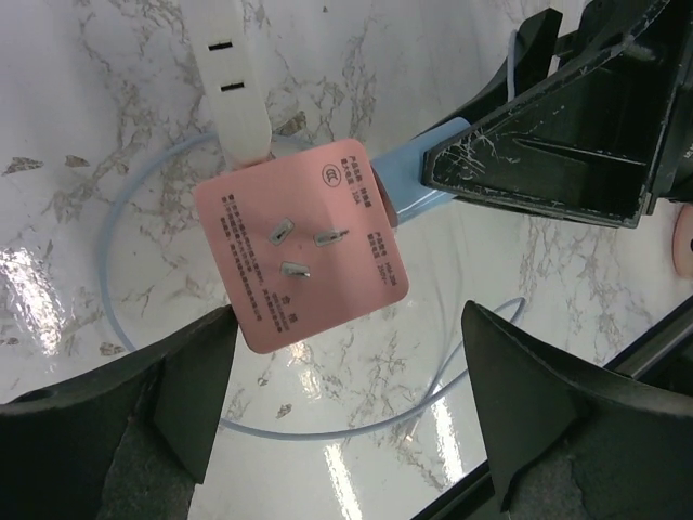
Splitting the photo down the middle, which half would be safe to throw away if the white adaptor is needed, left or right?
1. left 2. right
2
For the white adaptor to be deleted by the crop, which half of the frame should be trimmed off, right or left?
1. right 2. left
2
